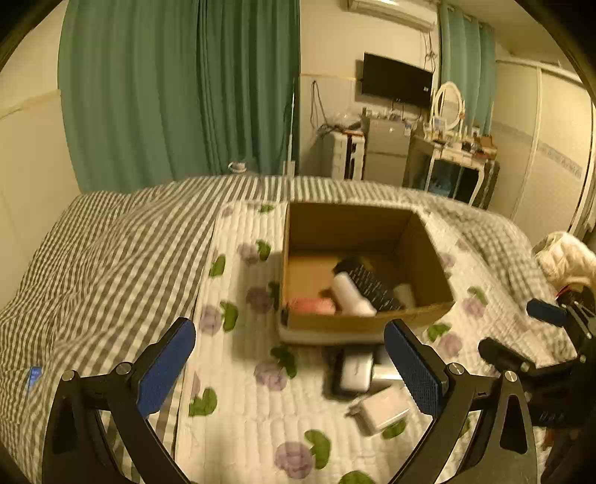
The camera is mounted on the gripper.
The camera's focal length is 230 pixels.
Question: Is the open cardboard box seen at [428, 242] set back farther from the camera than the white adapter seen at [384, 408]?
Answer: yes

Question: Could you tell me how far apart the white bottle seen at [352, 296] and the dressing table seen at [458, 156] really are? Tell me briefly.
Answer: About 212.4 cm apart.

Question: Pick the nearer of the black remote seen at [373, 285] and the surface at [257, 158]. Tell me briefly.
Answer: Looks like the black remote seen at [373, 285].

